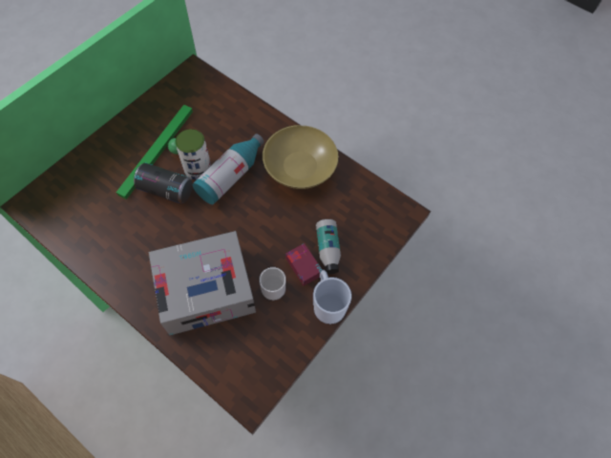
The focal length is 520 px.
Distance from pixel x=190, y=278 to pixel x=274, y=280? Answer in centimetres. 19.0 cm
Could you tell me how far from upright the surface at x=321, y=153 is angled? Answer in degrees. 60°
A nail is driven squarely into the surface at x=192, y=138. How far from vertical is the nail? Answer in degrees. 0°
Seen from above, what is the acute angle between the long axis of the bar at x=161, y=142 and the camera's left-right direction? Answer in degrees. 64°
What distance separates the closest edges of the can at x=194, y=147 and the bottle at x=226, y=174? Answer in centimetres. 0.9 cm
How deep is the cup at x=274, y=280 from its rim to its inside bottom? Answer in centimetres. 5.1 cm
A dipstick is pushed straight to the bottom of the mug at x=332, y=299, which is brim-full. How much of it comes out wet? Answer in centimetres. 8.0 cm
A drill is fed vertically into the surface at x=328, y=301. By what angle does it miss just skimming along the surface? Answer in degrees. 90°
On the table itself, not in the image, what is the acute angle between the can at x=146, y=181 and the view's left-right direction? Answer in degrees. 20°
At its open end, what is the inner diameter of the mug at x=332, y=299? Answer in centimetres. 7.0 cm
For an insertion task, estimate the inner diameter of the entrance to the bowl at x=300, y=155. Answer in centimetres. 17.7 cm
